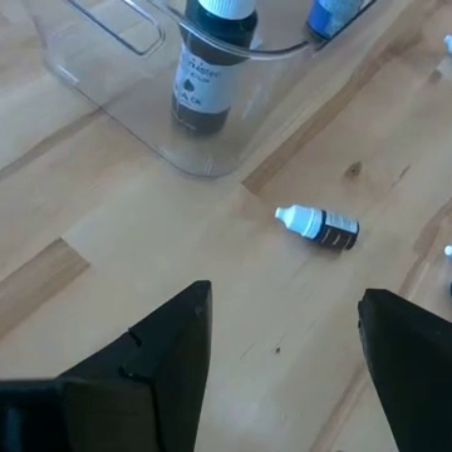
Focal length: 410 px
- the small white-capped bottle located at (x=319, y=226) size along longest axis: 5 centimetres
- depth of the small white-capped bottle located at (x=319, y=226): 23 centimetres
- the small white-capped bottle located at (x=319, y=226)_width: 2 centimetres
